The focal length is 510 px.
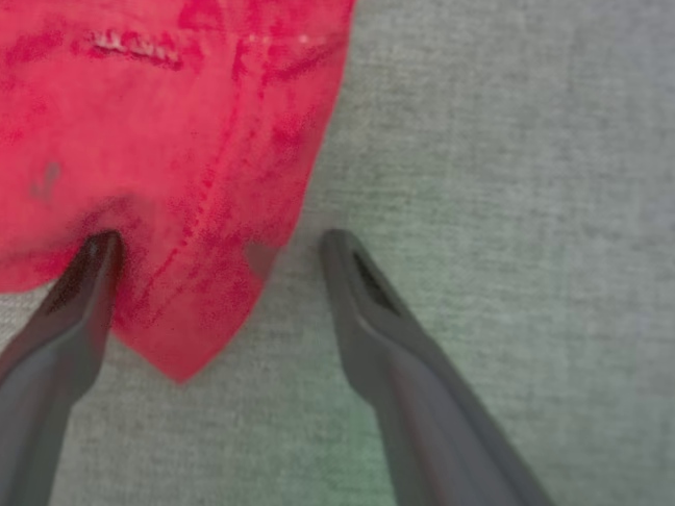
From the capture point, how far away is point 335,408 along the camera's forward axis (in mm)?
106

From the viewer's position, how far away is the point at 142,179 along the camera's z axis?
3.54 inches

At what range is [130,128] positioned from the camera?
0.090 m

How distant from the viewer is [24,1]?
0.084 meters

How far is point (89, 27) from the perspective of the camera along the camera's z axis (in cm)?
8.7

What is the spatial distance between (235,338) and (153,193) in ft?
0.109

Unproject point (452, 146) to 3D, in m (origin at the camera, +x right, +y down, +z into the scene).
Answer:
(0.022, -0.022, 0.109)

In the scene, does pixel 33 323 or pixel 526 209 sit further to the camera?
pixel 526 209

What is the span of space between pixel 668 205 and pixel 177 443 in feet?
0.363

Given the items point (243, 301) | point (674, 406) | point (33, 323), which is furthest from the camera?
point (674, 406)

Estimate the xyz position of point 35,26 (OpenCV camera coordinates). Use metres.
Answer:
(-0.057, -0.043, 0.085)

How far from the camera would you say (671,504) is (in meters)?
0.124

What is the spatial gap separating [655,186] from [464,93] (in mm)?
44

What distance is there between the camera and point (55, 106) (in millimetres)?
87

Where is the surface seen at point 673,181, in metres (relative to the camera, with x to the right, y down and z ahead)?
(0.067, -0.015, 0.120)

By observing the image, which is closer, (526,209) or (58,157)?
(58,157)

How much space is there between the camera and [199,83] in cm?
9.2

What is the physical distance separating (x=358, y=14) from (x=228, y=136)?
37 mm

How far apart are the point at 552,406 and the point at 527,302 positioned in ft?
0.071

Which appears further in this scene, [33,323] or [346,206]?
[346,206]

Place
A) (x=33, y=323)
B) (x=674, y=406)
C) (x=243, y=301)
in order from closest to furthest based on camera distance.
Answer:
(x=33, y=323) → (x=243, y=301) → (x=674, y=406)

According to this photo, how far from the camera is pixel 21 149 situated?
0.282 feet
